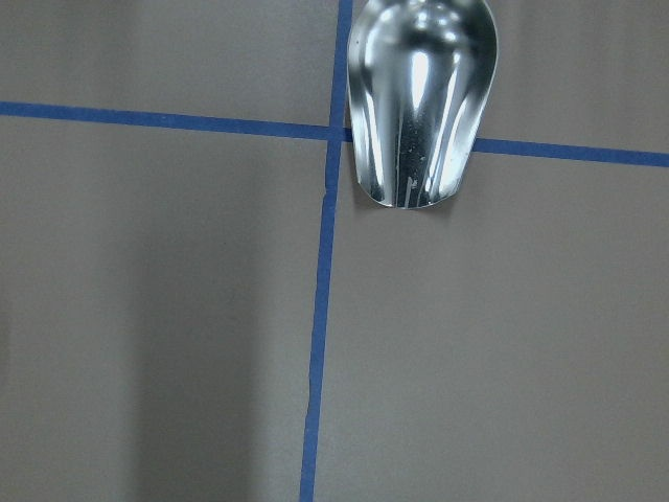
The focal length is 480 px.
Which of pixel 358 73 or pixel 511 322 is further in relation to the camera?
pixel 511 322

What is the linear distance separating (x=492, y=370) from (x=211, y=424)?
0.207 m

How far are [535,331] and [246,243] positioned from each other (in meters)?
0.219

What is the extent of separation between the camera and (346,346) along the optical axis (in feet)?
1.145

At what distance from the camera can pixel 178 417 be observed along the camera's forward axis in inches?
13.69

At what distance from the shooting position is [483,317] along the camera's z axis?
350 mm

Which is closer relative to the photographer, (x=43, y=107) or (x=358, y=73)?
(x=358, y=73)

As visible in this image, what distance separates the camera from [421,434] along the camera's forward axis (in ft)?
1.150

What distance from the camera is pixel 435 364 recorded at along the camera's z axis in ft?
1.148

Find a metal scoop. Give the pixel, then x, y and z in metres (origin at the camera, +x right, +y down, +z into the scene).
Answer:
(420, 94), at (0.056, -0.101, 0.316)

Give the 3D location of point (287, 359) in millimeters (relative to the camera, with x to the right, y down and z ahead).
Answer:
(-34, 79, 349)

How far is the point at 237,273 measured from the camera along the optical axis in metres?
0.347

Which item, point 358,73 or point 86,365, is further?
point 86,365

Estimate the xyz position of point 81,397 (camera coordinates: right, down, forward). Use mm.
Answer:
(-183, 107, 347)

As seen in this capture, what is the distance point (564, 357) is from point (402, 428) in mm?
129

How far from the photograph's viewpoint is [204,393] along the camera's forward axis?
34.8 centimetres

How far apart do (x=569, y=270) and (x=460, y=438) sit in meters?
0.145

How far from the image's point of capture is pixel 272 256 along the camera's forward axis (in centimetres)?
34.8
